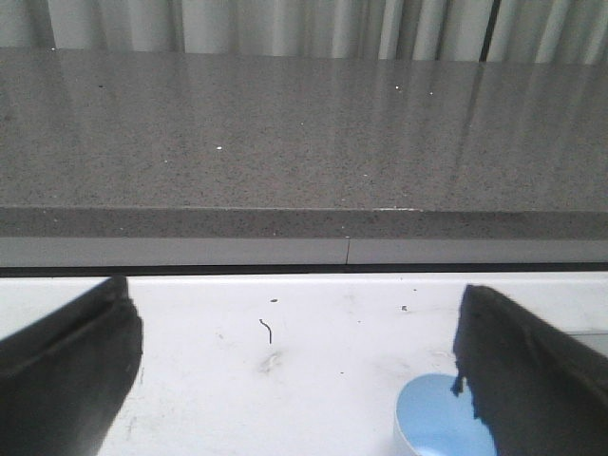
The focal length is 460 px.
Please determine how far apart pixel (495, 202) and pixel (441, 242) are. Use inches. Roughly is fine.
About 3 inches.
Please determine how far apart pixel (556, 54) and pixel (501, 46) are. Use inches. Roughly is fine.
About 6 inches.
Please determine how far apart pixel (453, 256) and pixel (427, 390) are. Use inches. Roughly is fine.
About 10 inches.
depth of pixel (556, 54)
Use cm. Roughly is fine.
The depth is 112 centimetres.
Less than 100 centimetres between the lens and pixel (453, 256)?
yes
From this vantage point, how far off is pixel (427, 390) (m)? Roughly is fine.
The depth is 0.36 metres.
